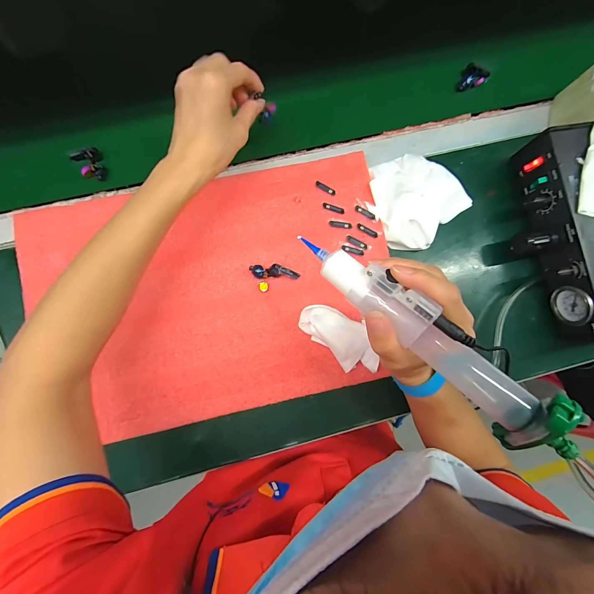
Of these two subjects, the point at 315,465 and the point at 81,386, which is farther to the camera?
the point at 315,465

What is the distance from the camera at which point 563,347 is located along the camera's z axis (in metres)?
0.356

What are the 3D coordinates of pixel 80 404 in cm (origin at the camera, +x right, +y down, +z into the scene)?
(-16.5, 8.2, 22.7)

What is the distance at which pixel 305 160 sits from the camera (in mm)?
366

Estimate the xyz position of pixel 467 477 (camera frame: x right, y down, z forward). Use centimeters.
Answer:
(4.3, 4.6, 7.6)

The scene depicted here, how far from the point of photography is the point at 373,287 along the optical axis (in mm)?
198

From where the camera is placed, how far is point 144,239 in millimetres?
246

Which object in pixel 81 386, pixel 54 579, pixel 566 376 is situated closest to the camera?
pixel 54 579

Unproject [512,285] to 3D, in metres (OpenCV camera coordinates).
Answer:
(0.262, -0.014, 0.362)

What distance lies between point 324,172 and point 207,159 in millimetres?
151

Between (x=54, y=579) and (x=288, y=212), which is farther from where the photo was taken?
(x=288, y=212)

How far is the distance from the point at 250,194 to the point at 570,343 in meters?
0.413

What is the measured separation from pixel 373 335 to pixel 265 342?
16.7 centimetres

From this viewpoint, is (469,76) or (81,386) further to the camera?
(469,76)

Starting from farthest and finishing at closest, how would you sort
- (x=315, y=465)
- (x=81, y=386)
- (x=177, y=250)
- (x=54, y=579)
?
(x=177, y=250), (x=315, y=465), (x=81, y=386), (x=54, y=579)

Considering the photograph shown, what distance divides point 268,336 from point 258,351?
0.020 meters

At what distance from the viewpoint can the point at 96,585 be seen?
161 millimetres

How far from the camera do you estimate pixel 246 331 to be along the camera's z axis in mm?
336

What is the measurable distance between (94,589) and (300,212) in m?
0.340

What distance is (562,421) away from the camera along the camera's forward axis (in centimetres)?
15.4

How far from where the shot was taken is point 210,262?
0.341m

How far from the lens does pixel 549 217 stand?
13.36 inches

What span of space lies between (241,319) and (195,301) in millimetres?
56
